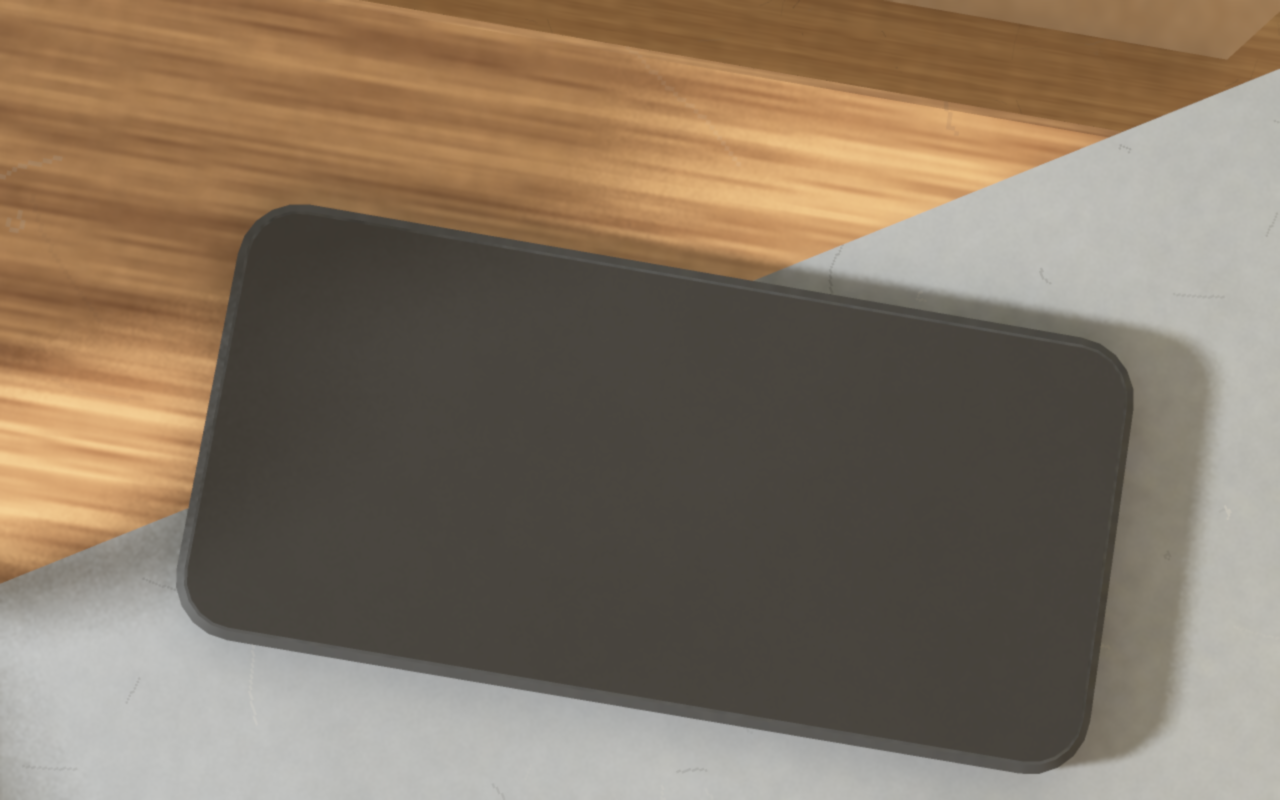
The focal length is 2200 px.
how big is the phone lengthwise
Reply in plain English. Answer: About 148 millimeters, I think.
The phone less wide than 33 millimeters? Yes or no? Answer: No
